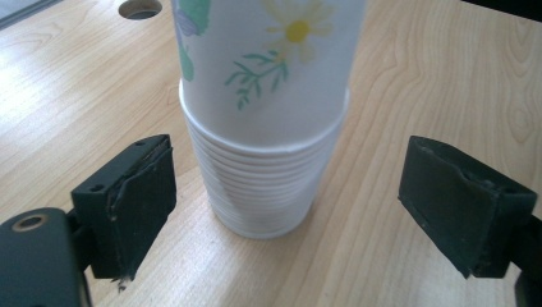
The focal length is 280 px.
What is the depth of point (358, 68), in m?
0.282
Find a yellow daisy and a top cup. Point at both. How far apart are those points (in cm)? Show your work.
Yellow daisy: at (299, 17), depth ≈ 6.5 cm
Top cup: at (266, 49), depth ≈ 7.1 cm
Difference in the image plane ≈ 1.0 cm
Depth difference = 7.1 - 6.5 = 0.6 cm
Distance = sqrt(difference in the image plane^2 + depth difference^2) = sqrt(1.0^2 + 0.6^2) = 1.2 cm
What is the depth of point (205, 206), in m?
0.190
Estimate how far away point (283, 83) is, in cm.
7.9
